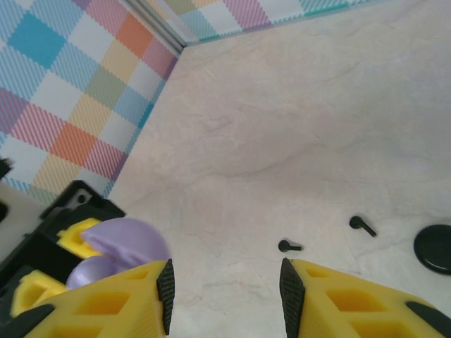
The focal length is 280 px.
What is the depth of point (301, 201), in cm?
39.6
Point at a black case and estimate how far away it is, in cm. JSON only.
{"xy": [435, 248], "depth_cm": 26.9}
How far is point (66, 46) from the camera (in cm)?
66.7
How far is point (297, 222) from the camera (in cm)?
38.7
